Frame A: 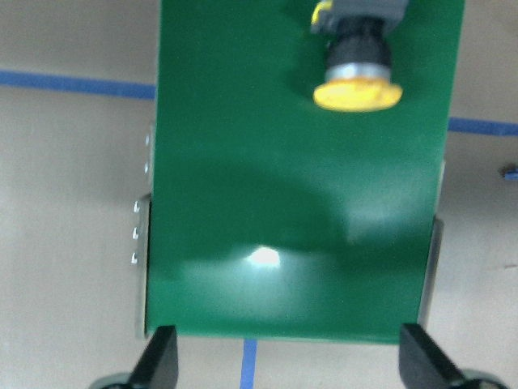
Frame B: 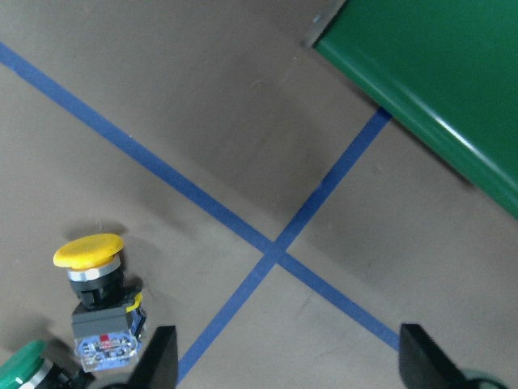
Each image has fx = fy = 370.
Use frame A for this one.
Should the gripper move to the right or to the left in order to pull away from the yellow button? left
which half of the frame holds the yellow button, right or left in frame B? left
